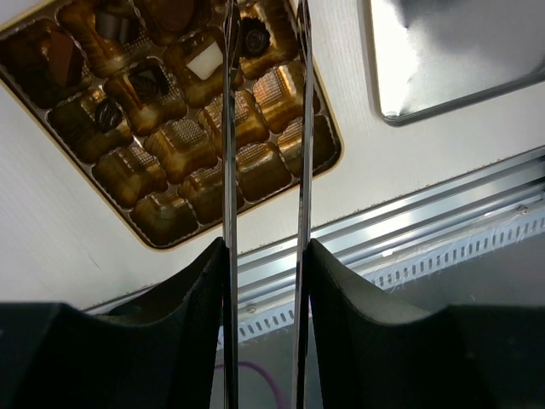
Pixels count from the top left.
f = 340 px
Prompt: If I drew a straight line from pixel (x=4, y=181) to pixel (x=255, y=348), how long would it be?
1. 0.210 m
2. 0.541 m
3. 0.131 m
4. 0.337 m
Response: 4

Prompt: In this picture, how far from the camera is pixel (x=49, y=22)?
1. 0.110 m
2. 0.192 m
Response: 2

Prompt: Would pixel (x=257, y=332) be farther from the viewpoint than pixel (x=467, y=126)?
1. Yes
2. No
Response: 1

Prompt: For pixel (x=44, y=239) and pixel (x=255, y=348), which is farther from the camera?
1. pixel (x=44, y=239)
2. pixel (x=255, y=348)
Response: 2

